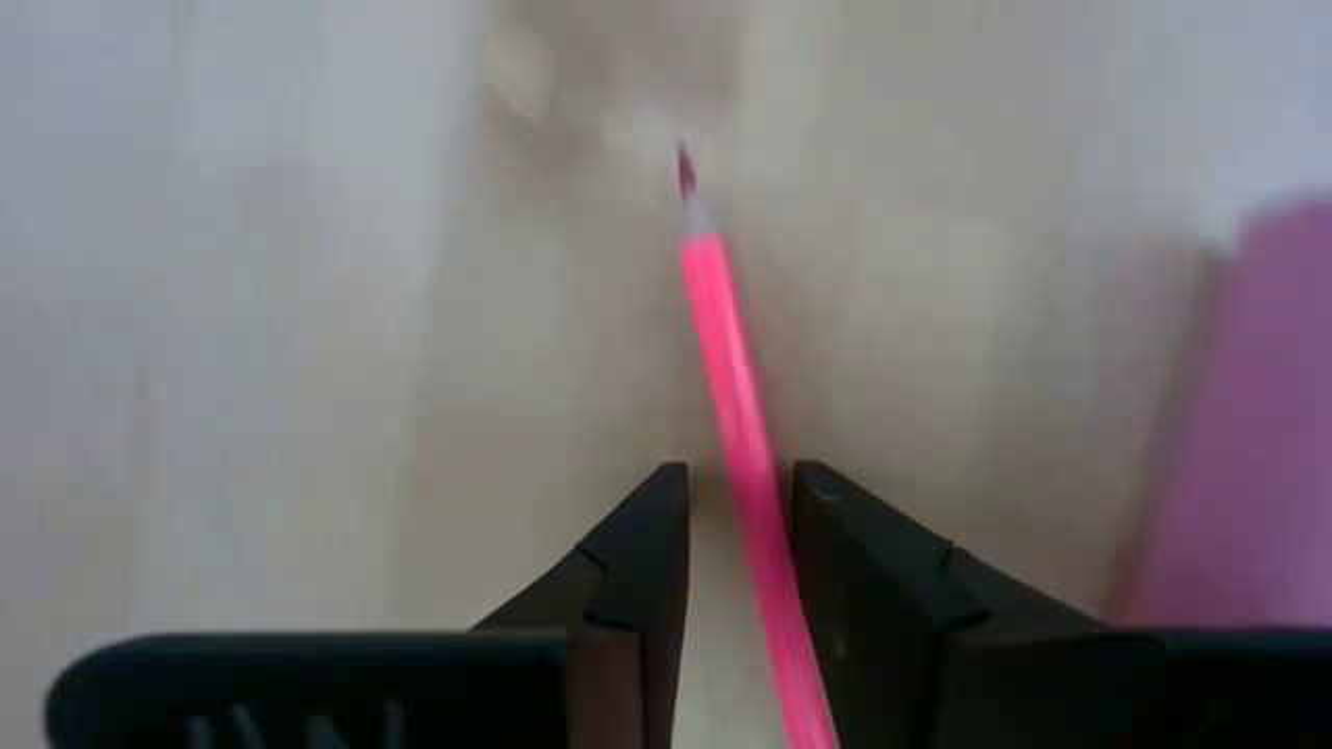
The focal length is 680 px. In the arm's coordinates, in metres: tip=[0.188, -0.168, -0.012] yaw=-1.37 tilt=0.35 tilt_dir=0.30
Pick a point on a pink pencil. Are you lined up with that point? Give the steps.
Pink pencil: pixel (731, 406)
Where the gripper would land: (734, 499)
Gap right in the image ~ 0.000 m
Gap up in the image ~ 0.015 m
Image right, in the arm's axes = (cos(yaw), sin(yaw)) = (cos(-1.37), sin(-1.37)) = (0.199, -0.980)
Image up, in the arm's axes = (-sin(yaw), cos(yaw)) = (0.980, 0.199)
Move = gap right * image right + gap up * image up = 0.000 * (0.199, -0.980) + 0.015 * (0.980, 0.199) = (0.015, 0.003) m
Goal = tip + move = (0.188, -0.168) + (0.015, 0.003) = (0.203, -0.165) m
Length of the move = sqrt(0.015**2 + 0.003**2) = 0.015 m
Lined up (within 0.02 m)? 0.015 < 0.02, so yes
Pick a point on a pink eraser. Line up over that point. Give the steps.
Pink eraser: pixel (1249, 417)
Where the gripper would land: (734, 499)
Gap right in the image ~ 0.079 m
Gap up in the image ~ 0.013 m
Image right, in the arm's axes = (cos(yaw), sin(yaw)) = (cos(-1.37), sin(-1.37)) = (0.199, -0.980)
Image up, in the arm's axes = (-sin(yaw), cos(yaw)) = (0.980, 0.199)
Move = gap right * image right + gap up * image up = 0.079 * (0.199, -0.980) + 0.013 * (0.980, 0.199) = (0.028, -0.075) m
Goal = tip + move = (0.188, -0.168) + (0.028, -0.075) = (0.216, -0.243) m
Length of the move = sqrt(0.028**2 + (-0.075)**2) = 0.080 m
Lined up already (within 0.02 m)? 0.080 >= 0.02, so no
